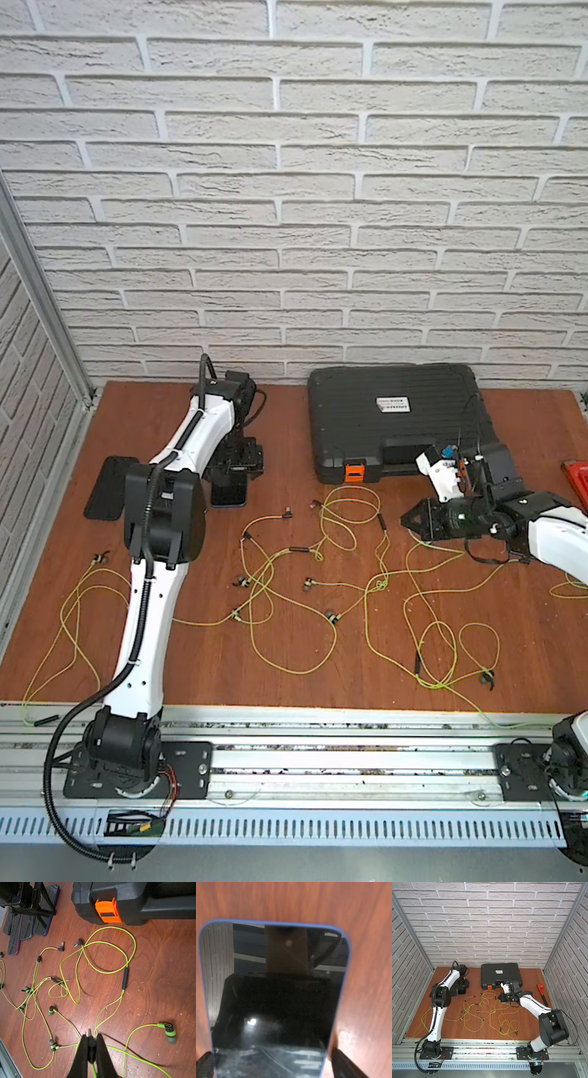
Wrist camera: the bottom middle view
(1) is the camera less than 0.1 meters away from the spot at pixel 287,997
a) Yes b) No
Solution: a
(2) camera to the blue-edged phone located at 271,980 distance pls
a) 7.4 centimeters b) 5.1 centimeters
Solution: a
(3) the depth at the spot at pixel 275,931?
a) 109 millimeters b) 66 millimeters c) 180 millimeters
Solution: b
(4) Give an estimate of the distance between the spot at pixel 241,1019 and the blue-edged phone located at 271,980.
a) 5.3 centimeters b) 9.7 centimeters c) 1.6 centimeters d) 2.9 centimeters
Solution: d
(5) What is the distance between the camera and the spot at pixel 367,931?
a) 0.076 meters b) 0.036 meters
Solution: a
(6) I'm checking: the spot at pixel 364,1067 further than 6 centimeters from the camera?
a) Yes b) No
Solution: a
